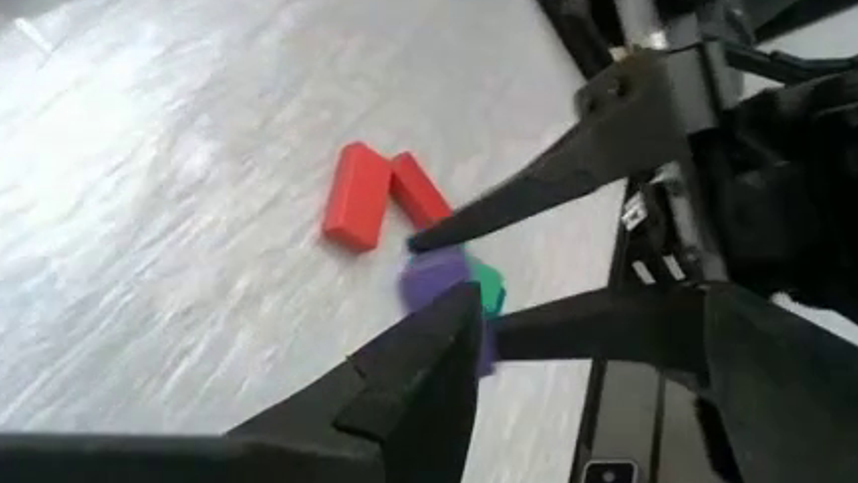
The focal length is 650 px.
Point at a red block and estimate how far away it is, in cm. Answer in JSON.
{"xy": [364, 171], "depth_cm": 37.9}
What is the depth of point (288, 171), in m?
0.35
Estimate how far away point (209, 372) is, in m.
0.29
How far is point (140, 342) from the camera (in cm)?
26.6
